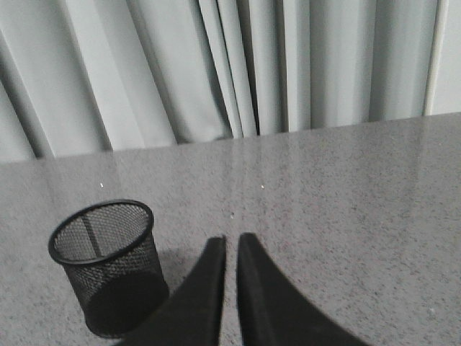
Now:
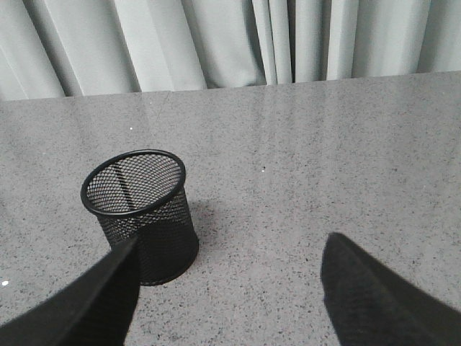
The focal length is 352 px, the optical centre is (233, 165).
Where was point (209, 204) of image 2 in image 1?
[179, 252]
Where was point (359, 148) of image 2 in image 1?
[321, 191]
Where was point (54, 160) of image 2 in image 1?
[22, 220]
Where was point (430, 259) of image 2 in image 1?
[390, 290]
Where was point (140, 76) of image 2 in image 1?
[112, 135]
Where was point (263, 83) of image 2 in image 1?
[230, 137]
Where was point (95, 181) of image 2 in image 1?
[63, 233]
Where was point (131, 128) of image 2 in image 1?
[102, 185]
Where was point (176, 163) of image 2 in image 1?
[144, 211]
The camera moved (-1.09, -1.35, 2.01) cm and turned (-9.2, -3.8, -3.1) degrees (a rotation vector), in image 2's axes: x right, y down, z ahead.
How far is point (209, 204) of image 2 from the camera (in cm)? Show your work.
Same point in image 1: (179, 252)
Lens distortion: small
Without the rotation = (179, 252) rotated by (9.2, 3.8, 3.1) degrees = (201, 191)
Shift in y = 191 - 204 = -13 px
Pixels from centre = 191 - 165 = 26 px
Depth = (focal length * move down - pixels from centre * move ahead) / shift = (352 * (-1.35) - 26 * 2.01) / (-13) = (-475.2 - 52.26) / (-13) = -527.46 / (-13) = 40.6 cm
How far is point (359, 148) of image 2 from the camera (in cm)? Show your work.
Same point in image 1: (321, 191)
Lens distortion: small
Without the rotation = (321, 191) rotated by (9.2, 3.8, 3.1) degrees = (346, 140)
Shift in x = 346 - 359 = -13 px
Pixels from centre = 346 - 233 = 113 px
Depth = (focal length * move right - pixels from centre * move ahead) / shift = (352 * (-1.09) - 113 * 2.01) / (-13) = (-383.68 - 227.13) / (-13) = -610.81 / (-13) = 47.0 cm
